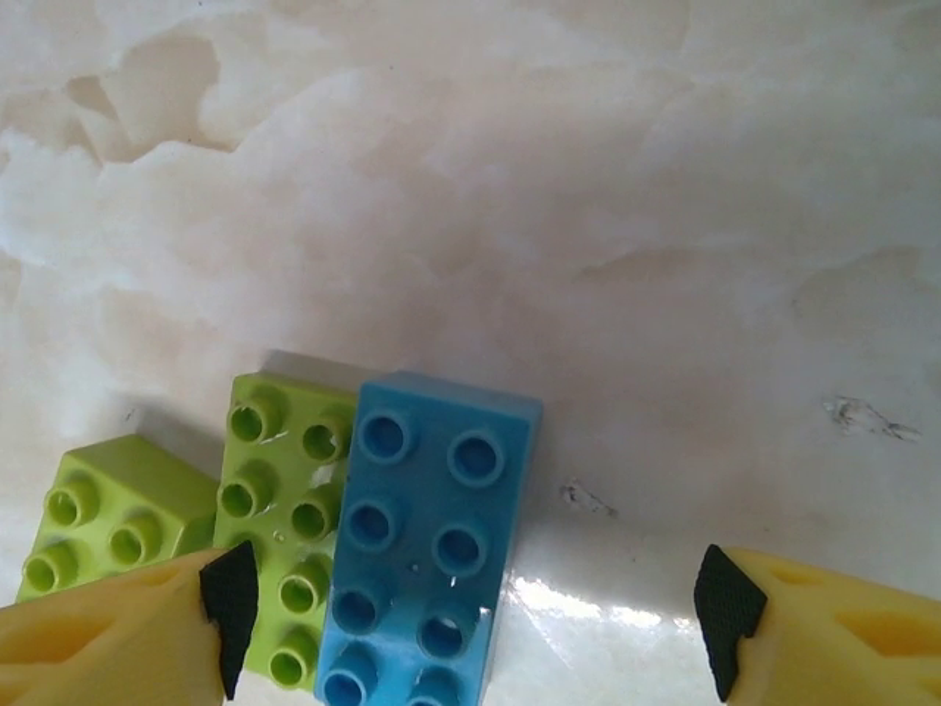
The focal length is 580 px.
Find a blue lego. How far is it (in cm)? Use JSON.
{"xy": [443, 449], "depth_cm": 10.0}
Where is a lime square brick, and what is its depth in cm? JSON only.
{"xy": [128, 506], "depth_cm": 11.7}
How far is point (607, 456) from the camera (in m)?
0.113
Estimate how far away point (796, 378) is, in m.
0.105
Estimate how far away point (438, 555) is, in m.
0.098
